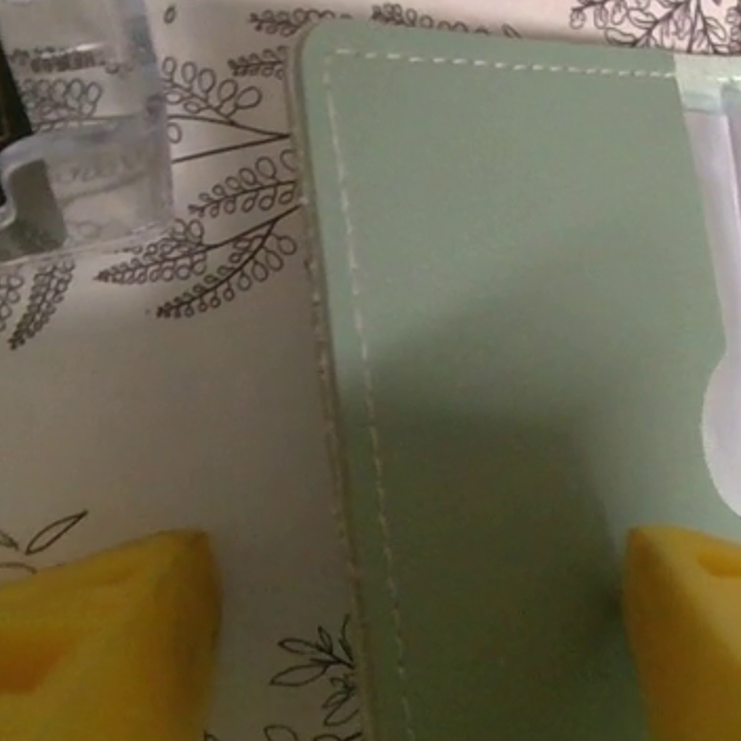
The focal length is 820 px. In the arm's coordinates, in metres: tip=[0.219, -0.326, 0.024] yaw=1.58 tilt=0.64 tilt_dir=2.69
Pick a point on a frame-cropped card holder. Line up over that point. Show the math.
Frame-cropped card holder: at (527, 392)
Spot straight below the gripper: (422, 564)
Offset right in the image ≈ 0.009 m
Offset up in the image ≈ 0.020 m
Image right, in the arm's axes = (cos(yaw), sin(yaw)) = (cos(1.58), sin(1.58)) = (-0.009, 1.000)
Image up, in the arm's axes = (-sin(yaw), cos(yaw)) = (-1.000, -0.009)
Move = offset right · image right + offset up · image up = 0.009 · (-0.009, 1.000) + 0.020 · (-1.000, -0.009) = (-0.020, 0.009) m
Target = tip + move = (0.219, -0.326) + (-0.020, 0.009) = (0.199, -0.317) m
Distance to move = √((-0.020)² + 0.009²) = 0.022 m
Lined up to begin with (within 0.02 m)? 0.022 ≥ 0.02, so no
